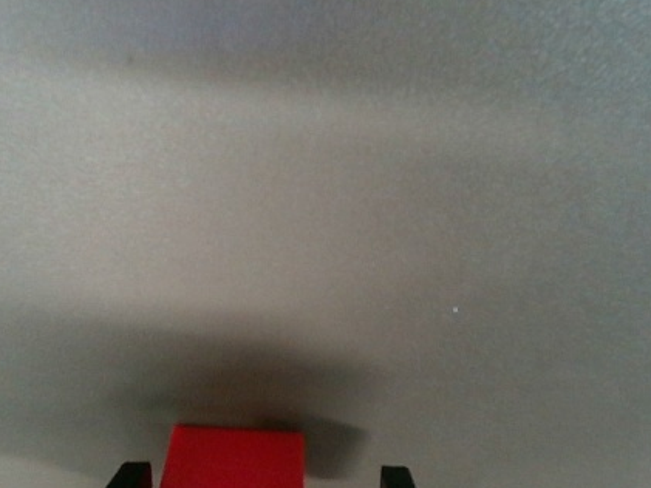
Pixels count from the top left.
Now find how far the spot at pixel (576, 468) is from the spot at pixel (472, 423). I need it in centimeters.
3 cm
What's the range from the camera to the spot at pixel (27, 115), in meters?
0.11 m
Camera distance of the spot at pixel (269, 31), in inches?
4 in
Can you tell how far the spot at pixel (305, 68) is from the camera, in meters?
0.11 m
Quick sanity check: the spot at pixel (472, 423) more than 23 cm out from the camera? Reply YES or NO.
NO
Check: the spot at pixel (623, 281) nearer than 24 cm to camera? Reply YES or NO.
YES
